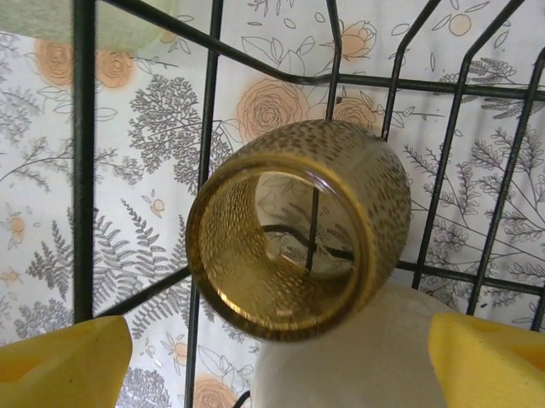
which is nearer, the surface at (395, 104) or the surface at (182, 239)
surface at (395, 104)

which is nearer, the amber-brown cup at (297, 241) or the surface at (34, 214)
amber-brown cup at (297, 241)

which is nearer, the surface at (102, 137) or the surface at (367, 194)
surface at (367, 194)

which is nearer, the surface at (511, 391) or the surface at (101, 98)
surface at (511, 391)

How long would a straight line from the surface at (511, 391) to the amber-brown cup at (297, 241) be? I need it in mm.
130

